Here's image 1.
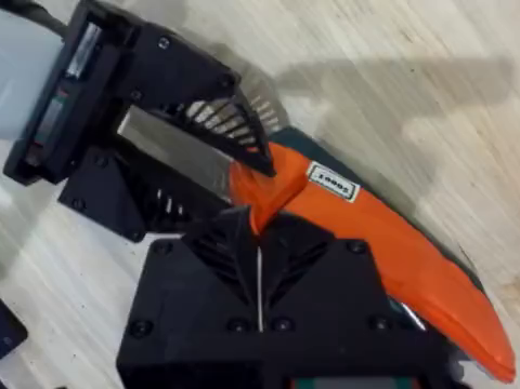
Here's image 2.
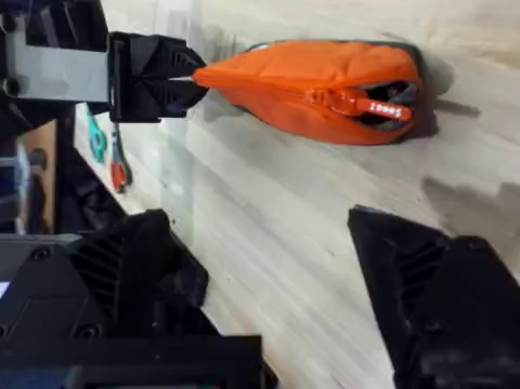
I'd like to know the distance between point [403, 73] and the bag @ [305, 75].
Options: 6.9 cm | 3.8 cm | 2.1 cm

6.9 cm

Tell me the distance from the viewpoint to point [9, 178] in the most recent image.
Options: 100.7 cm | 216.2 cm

216.2 cm

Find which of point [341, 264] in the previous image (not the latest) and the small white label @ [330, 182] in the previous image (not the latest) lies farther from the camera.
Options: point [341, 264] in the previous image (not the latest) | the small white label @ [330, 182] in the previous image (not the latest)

the small white label @ [330, 182] in the previous image (not the latest)

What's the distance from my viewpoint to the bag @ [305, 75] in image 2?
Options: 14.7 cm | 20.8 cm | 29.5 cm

29.5 cm

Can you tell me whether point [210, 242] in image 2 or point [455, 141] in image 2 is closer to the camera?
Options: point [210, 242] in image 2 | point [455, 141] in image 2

point [455, 141] in image 2

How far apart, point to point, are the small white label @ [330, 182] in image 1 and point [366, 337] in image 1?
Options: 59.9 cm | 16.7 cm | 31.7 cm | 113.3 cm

16.7 cm

